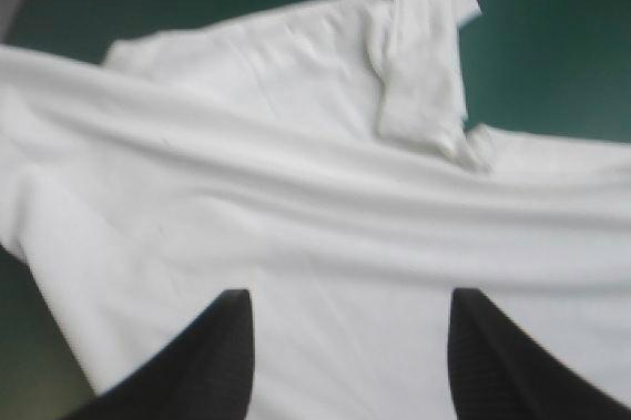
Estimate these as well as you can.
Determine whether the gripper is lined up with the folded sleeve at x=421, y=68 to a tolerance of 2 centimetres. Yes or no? No.
